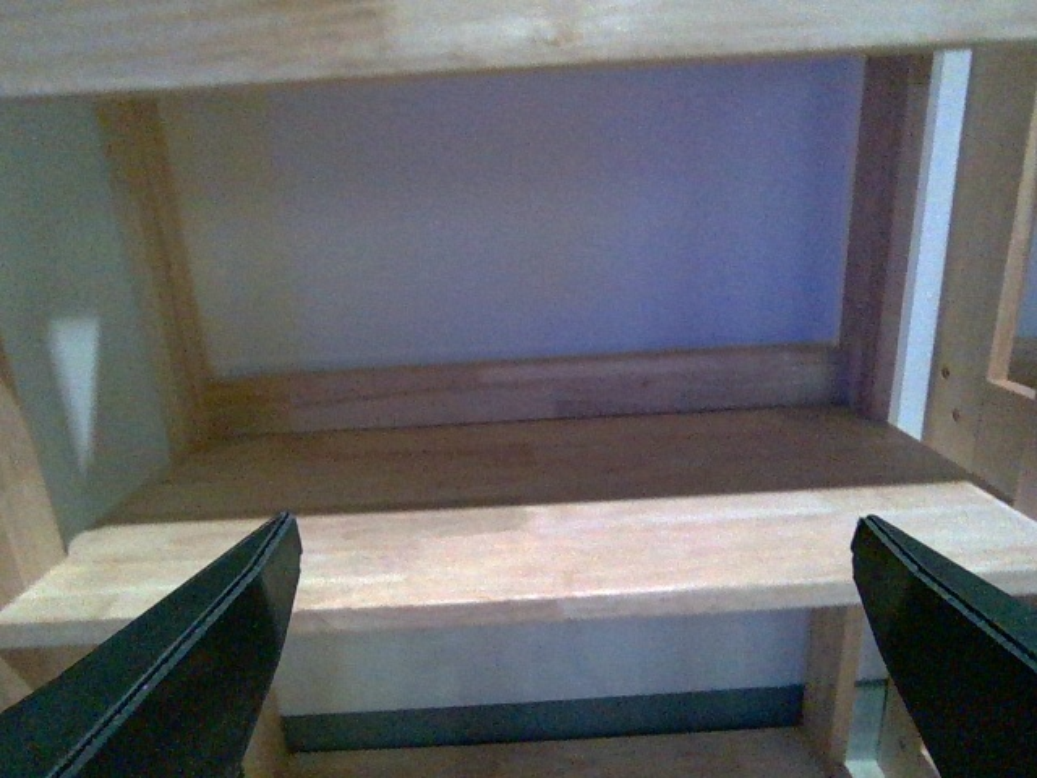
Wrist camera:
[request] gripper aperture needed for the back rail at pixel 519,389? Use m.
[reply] Around 0.057 meters
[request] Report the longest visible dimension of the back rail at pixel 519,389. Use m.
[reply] Around 0.606 meters
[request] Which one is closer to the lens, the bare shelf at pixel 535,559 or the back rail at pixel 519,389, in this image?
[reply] The bare shelf
